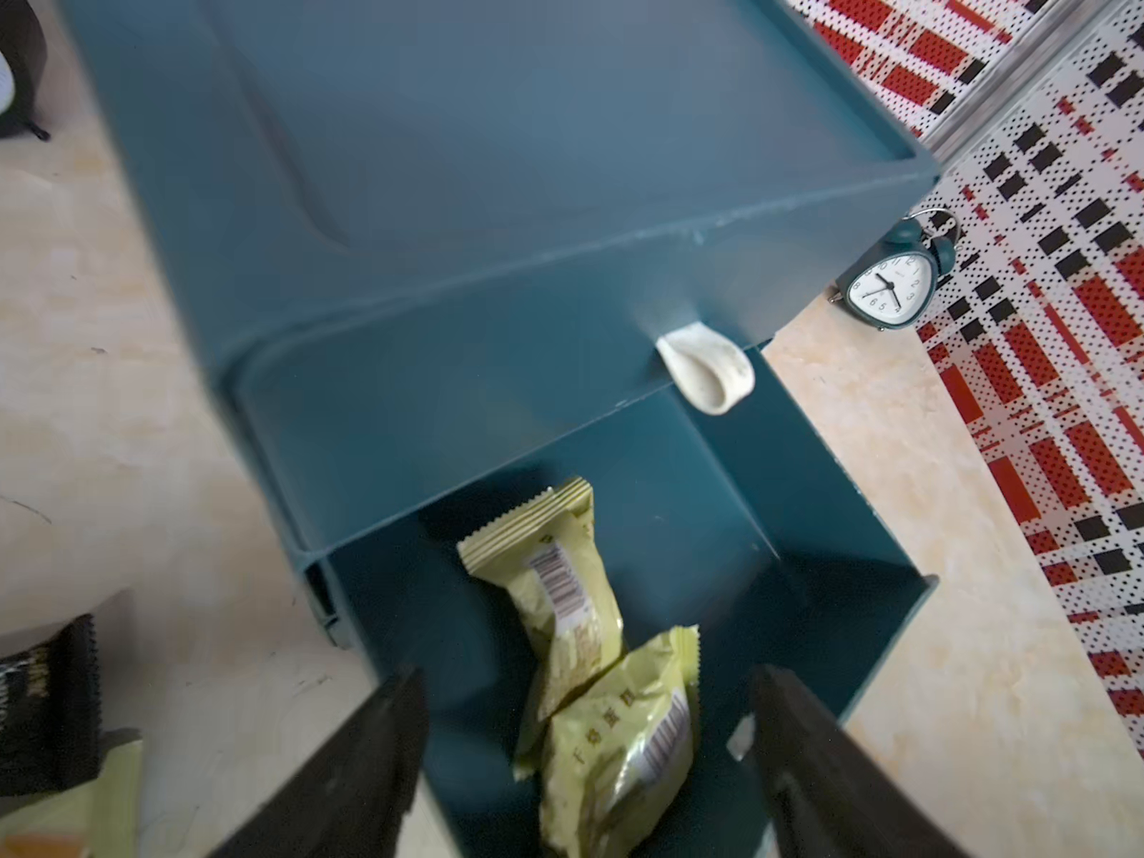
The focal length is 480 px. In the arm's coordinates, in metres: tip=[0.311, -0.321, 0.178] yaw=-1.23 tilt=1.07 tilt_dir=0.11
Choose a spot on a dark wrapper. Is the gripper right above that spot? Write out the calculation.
Dark wrapper: at (46, 719)
Going straight down, the gripper lands at: (490, 716)
Error right in the picture ≈ -0.142 m
Error up in the picture ≈ 0.000 m
Picture right, in the arm's axes = (cos(yaw), sin(yaw)) = (cos(-1.23), sin(-1.23)) = (0.334, -0.942)
Picture up, in the arm's axes = (-sin(yaw), cos(yaw)) = (0.942, 0.334)
Move = error right · picture right + error up · picture up = -0.142 · (0.334, -0.942) + 0.000 · (0.942, 0.334) = (-0.047, 0.134) m
Target = tip + move = (0.311, -0.321) + (-0.047, 0.134) = (0.264, -0.187) m
Distance to move = √((-0.047)² + 0.134²) = 0.142 m
Lined up (within 0.02 m)? 0.142 ≥ 0.02, so no
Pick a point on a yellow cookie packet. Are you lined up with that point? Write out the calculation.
Yellow cookie packet: at (623, 737)
Going straight down, the gripper lands at: (490, 716)
Error right in the picture ≈ 0.036 m
Error up in the picture ≈ -0.006 m
Picture right, in the arm's axes = (cos(yaw), sin(yaw)) = (cos(-1.23), sin(-1.23)) = (0.334, -0.942)
Picture up, in the arm's axes = (-sin(yaw), cos(yaw)) = (0.942, 0.334)
Move = error right · picture right + error up · picture up = 0.036 · (0.334, -0.942) + (-0.006) · (0.942, 0.334) = (0.006, -0.036) m
Target = tip + move = (0.311, -0.321) + (0.006, -0.036) = (0.317, -0.357) m
Distance to move = √(0.006² + (-0.036)²) = 0.036 m
Lined up (within 0.02 m)? 0.036 ≥ 0.02, so no
